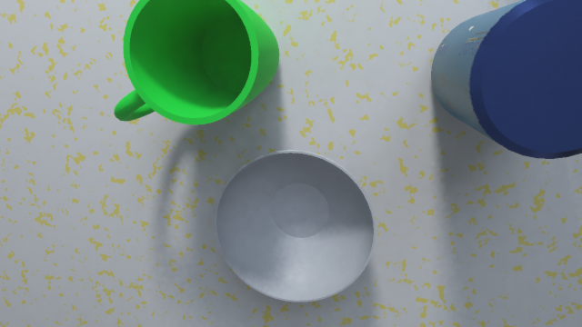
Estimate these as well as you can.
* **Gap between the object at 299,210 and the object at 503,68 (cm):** 7.4 cm
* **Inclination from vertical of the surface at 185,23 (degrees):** 5°
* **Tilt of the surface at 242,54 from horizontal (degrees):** 0°
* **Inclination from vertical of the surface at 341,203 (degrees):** 55°
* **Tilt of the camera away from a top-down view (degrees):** 17°
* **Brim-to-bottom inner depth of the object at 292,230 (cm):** 3.8 cm
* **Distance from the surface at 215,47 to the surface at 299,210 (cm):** 13.9 cm
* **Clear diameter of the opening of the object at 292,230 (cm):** 11.2 cm
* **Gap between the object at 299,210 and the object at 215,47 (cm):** 3.7 cm
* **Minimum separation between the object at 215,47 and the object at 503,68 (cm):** 10.1 cm
